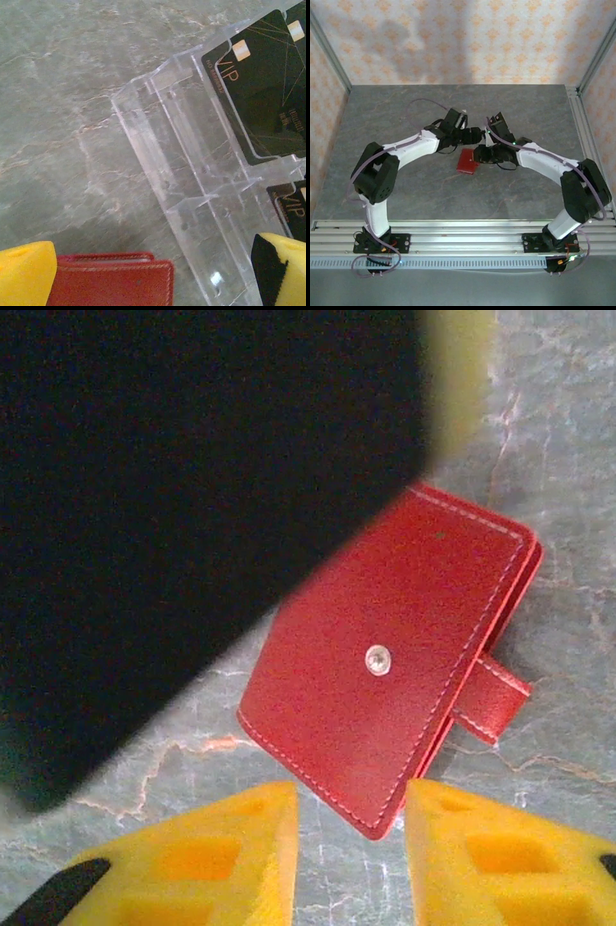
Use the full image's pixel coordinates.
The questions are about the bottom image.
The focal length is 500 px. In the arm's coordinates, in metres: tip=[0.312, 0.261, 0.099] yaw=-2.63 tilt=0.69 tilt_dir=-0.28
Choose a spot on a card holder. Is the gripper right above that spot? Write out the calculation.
Card holder: at (389, 657)
Where the gripper would land: (461, 733)
Offset right in the image ≈ -0.019 m
Offset up in the image ≈ 0.023 m
Image right, in the arm's axes = (cos(yaw), sin(yaw)) = (cos(-2.63), sin(-2.63)) = (-0.872, -0.490)
Image up, in the arm's axes = (-sin(yaw), cos(yaw)) = (0.490, -0.872)
Move = offset right × image right + offset up × image up = -0.019 × (-0.872, -0.490) + 0.023 × (0.490, -0.872) = (0.028, -0.011) m
Goal = tip + move = (0.312, 0.261) + (0.028, -0.011) = (0.340, 0.250) m
Distance to move = √(0.028² + (-0.011)²) = 0.030 m
Lined up (within 0.02 m)? 0.030 ≥ 0.02, so no
